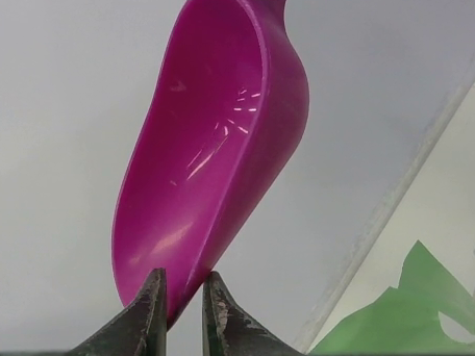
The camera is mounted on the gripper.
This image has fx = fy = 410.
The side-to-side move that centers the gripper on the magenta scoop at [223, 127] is 1.5 cm to the right.
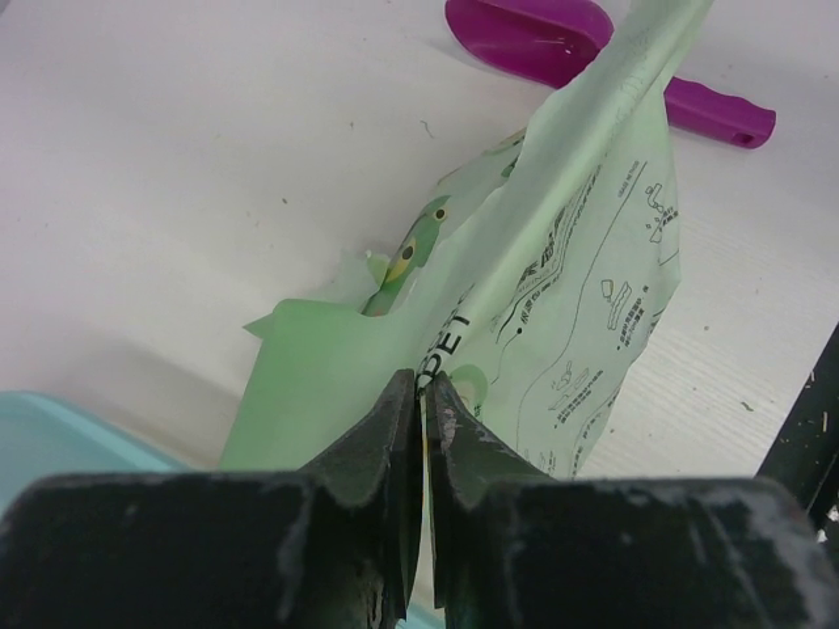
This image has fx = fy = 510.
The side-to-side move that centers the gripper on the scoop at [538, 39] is 7.8 cm to the right.
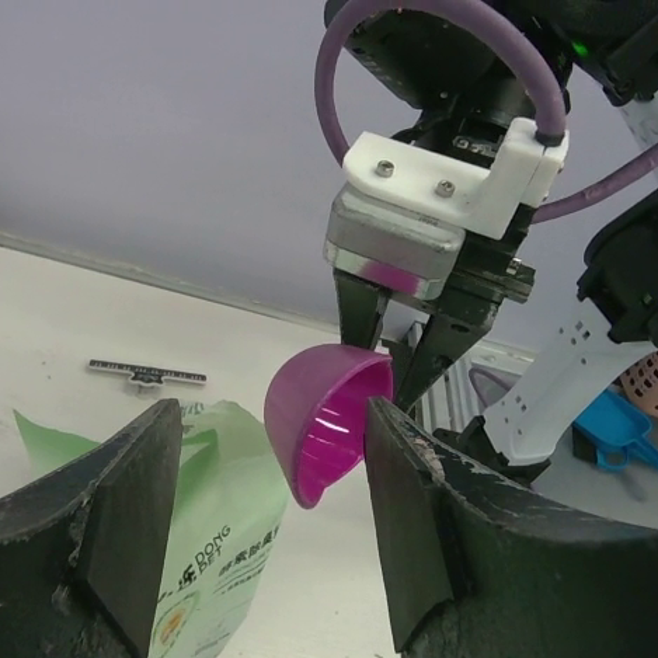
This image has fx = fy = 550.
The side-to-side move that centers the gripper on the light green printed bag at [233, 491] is 2.5 cm to the left.
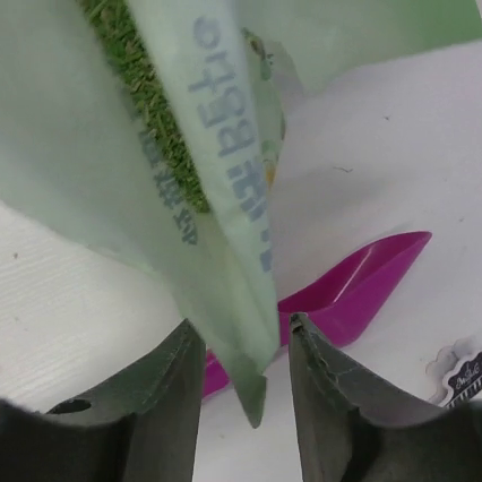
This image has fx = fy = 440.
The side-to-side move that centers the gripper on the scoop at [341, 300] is 5.7 cm to the right.
